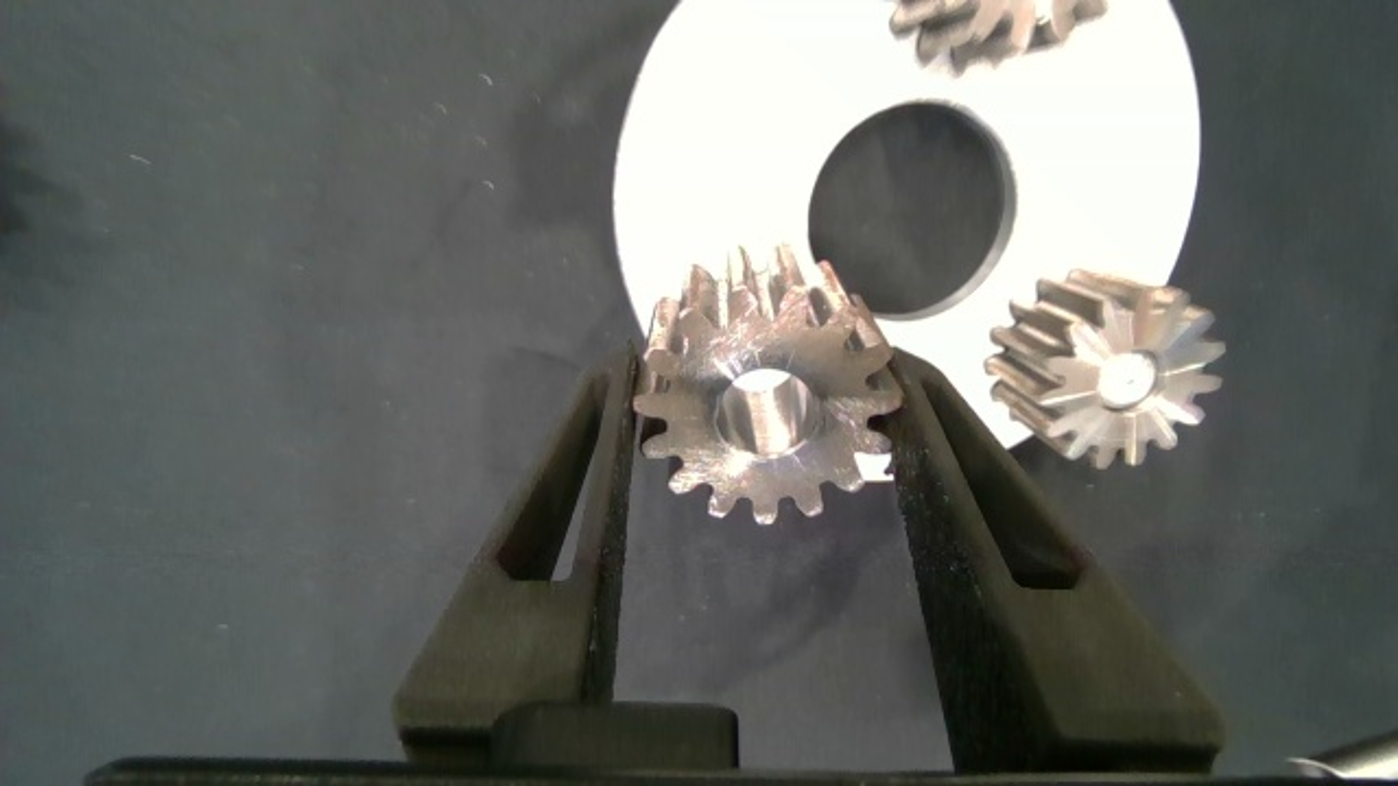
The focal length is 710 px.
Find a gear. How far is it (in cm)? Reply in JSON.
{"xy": [1104, 359], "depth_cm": 15.2}
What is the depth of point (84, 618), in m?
0.19
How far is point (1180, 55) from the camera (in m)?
0.17
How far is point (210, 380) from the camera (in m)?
0.17
